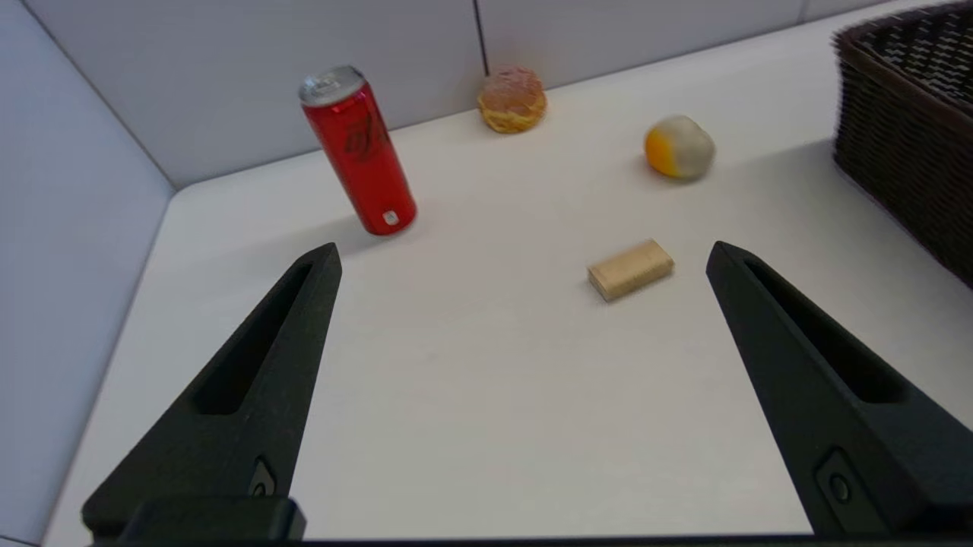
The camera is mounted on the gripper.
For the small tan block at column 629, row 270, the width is 3.1 centimeters.
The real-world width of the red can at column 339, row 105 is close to 5.2 centimeters.
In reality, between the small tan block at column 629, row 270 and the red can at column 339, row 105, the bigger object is the red can.
